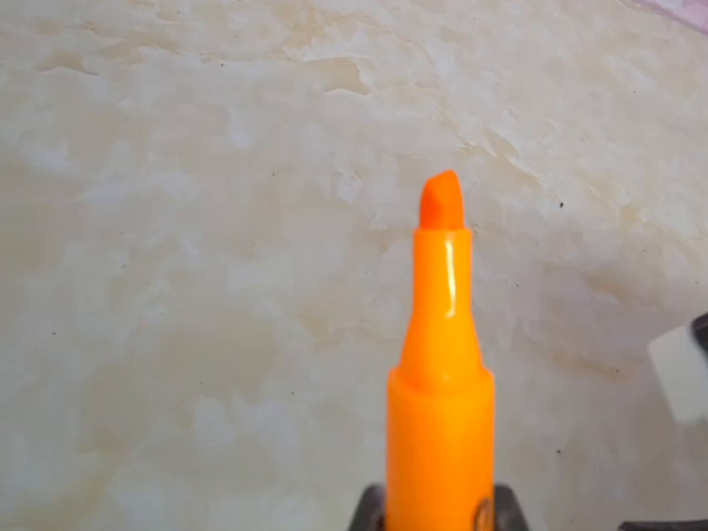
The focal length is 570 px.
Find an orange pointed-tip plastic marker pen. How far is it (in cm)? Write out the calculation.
Pixel: (441, 384)
Opposite edges: (387, 435), (494, 437)
Size in pixels = sqrt((494 - 387)**2 + (437 - 435)**2) = 107 px
Real size ~ 1.4 cm
Depth = focal length * real size / size in pixels = 570 * 1.4 / 107 = 7.5 cm
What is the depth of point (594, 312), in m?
0.334
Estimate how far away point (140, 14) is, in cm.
33.3
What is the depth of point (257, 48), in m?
0.349
